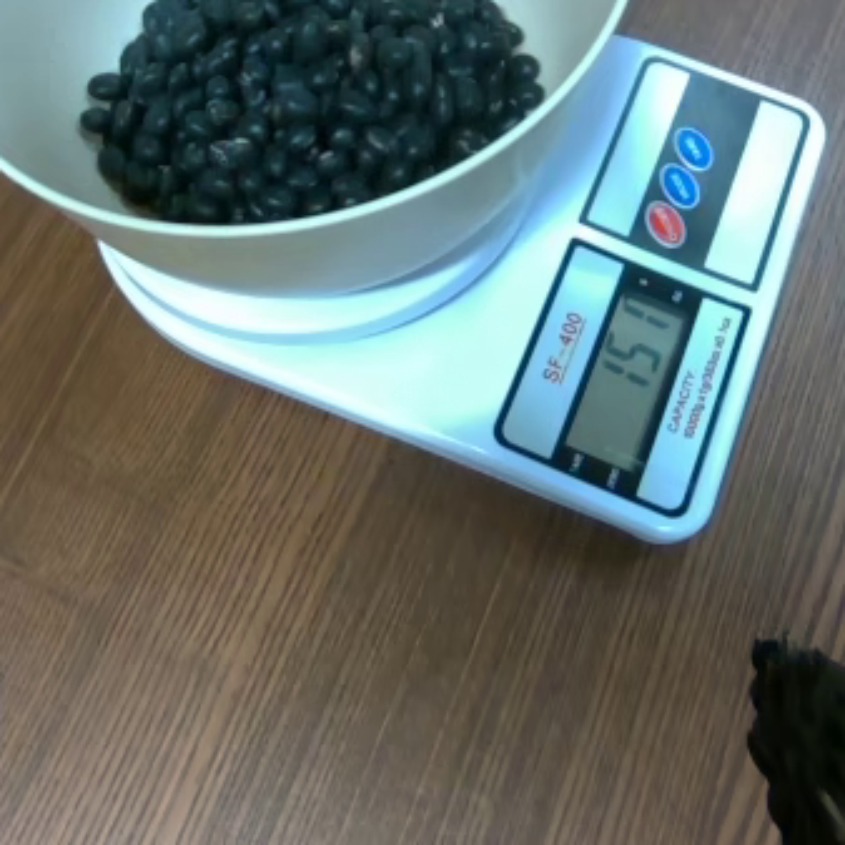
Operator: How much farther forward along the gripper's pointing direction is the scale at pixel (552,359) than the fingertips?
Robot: ~14.1 centimetres
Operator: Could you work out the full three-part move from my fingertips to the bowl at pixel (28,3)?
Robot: left by 9.8 centimetres, up by 7.1 centimetres and forward by 17.4 centimetres
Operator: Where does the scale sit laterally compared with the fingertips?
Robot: right by 4.6 centimetres
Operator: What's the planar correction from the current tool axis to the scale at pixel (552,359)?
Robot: right by 4.6 centimetres and down by 2.0 centimetres
